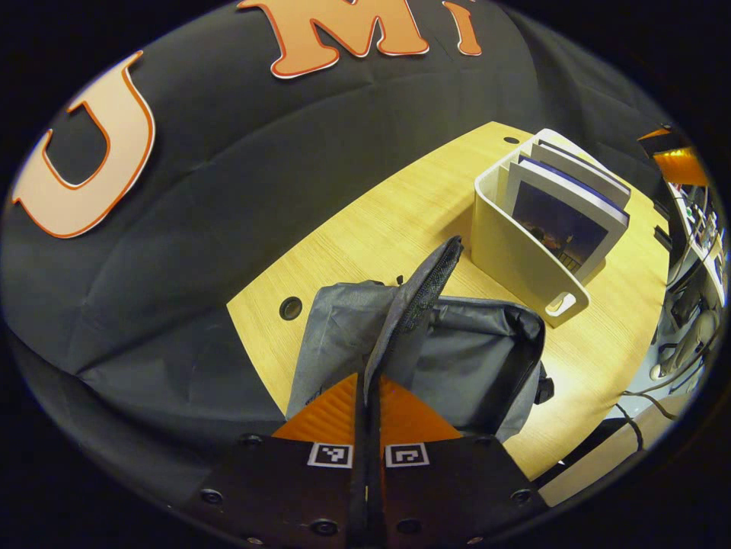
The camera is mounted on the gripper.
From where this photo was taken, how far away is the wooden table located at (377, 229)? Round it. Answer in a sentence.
Seen from the camera, the wooden table located at (377, 229) lies at a depth of 21 inches.
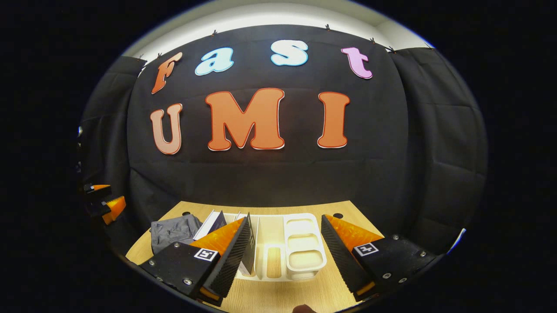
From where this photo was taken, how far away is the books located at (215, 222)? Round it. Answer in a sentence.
Seen from the camera, the books located at (215, 222) lies at a depth of 12 inches.
